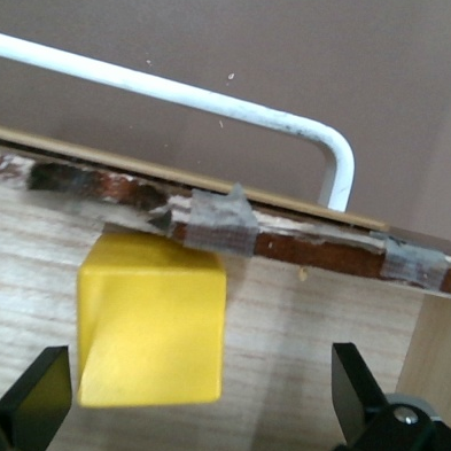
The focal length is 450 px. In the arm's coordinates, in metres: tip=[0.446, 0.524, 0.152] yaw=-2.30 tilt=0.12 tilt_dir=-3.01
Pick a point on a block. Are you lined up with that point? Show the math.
Block: at (154, 320)
Going straight down, the gripper lands at: (201, 352)
Error right in the image ~ -0.015 m
Error up in the image ~ 0.023 m
Image right, in the arm's axes = (cos(yaw), sin(yaw)) = (cos(-2.30), sin(-2.30)) = (-0.666, -0.746)
Image up, in the arm's axes = (-sin(yaw), cos(yaw)) = (0.746, -0.666)
Move = error right * image right + error up * image up = -0.015 * (-0.666, -0.746) + 0.023 * (0.746, -0.666) = (0.027, -0.004) m
Target = tip + move = (0.446, 0.524) + (0.027, -0.004) = (0.473, 0.520) m
Distance to move = sqrt(0.027**2 + (-0.004)**2) = 0.027 m
Lined up (within 0.02 m)? 0.027 >= 0.02, so no
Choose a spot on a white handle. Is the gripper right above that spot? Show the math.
White handle: at (126, 80)
Going straight down, the gripper lands at: (201, 352)
Error right in the image ~ -0.022 m
Error up in the image ~ 0.098 m
Image right, in the arm's axes = (cos(yaw), sin(yaw)) = (cos(-2.30), sin(-2.30)) = (-0.666, -0.746)
Image up, in the arm's axes = (-sin(yaw), cos(yaw)) = (0.746, -0.666)
Move = error right * image right + error up * image up = -0.022 * (-0.666, -0.746) + 0.098 * (0.746, -0.666) = (0.088, -0.049) m
Target = tip + move = (0.446, 0.524) + (0.088, -0.049) = (0.534, 0.475) m
Distance to move = sqrt(0.088**2 + (-0.049)**2) = 0.101 m
Lined up (within 0.02 m)? 0.101 >= 0.02, so no
